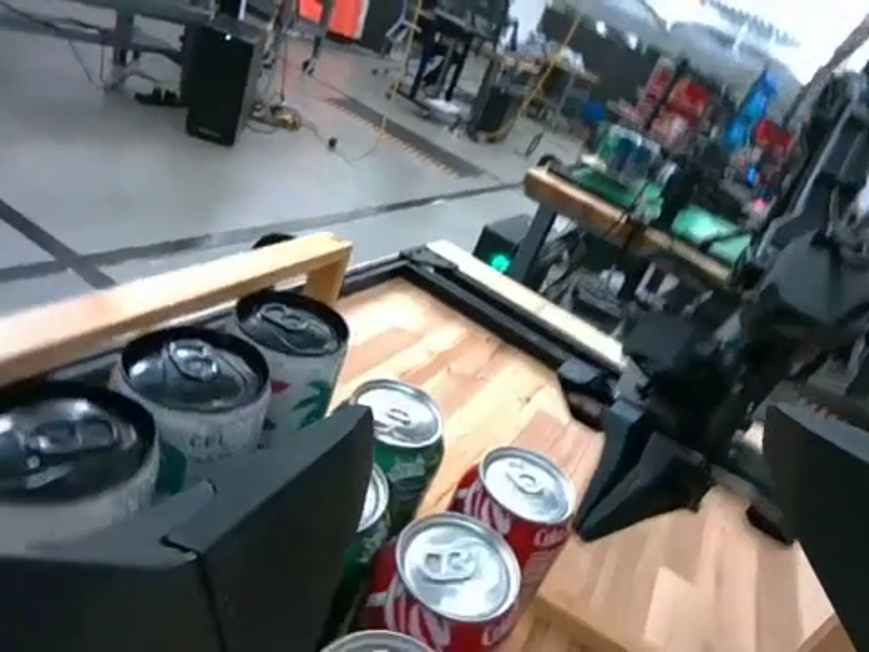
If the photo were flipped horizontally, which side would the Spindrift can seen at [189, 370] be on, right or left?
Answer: right
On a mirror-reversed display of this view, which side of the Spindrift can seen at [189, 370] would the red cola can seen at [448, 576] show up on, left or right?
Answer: left
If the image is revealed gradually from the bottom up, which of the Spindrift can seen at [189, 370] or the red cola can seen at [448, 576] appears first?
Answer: the red cola can
